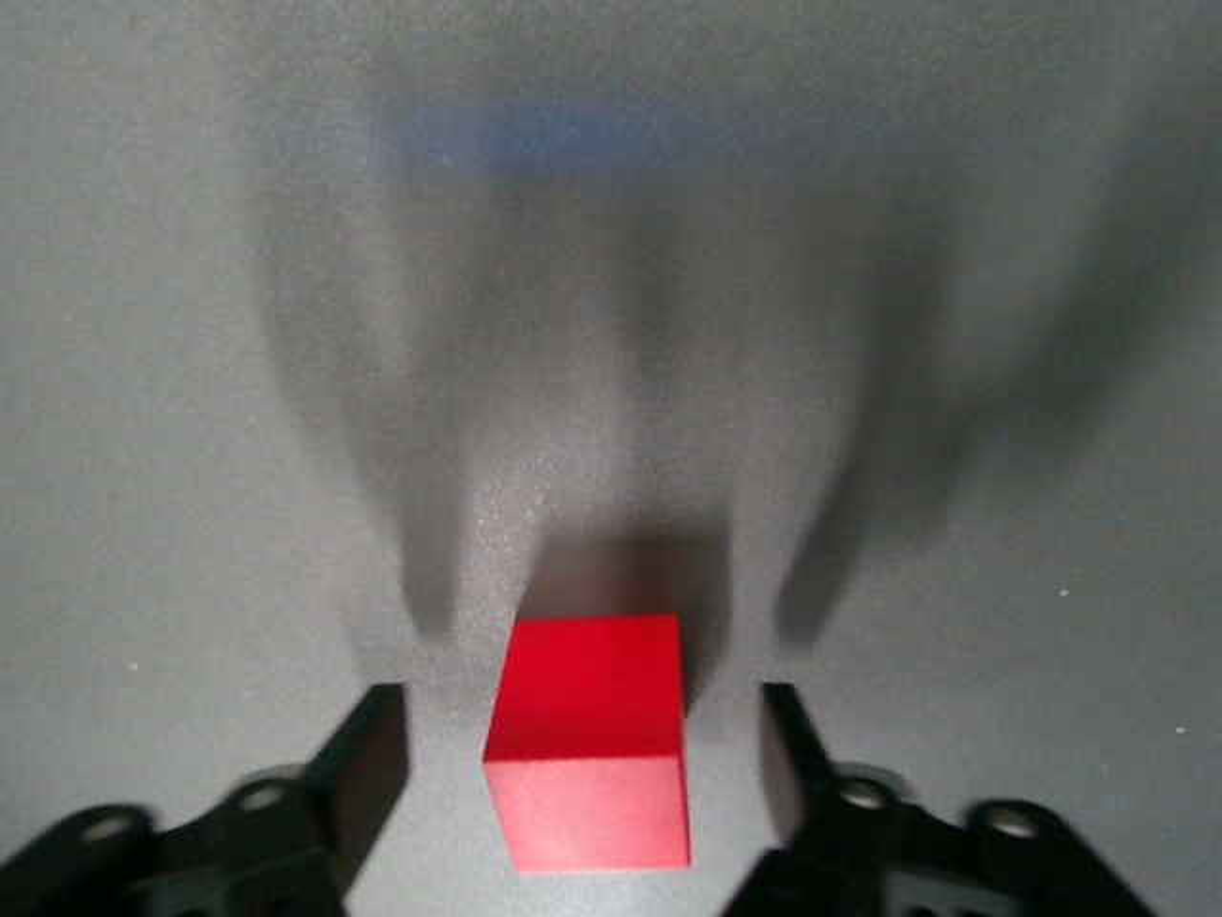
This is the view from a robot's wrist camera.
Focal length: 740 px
**Question:** Do you know how wide the red cube is?
**Answer:** 34 millimeters

**Question:** What's the range from the camera to the red cube?
**Answer:** 125 millimeters

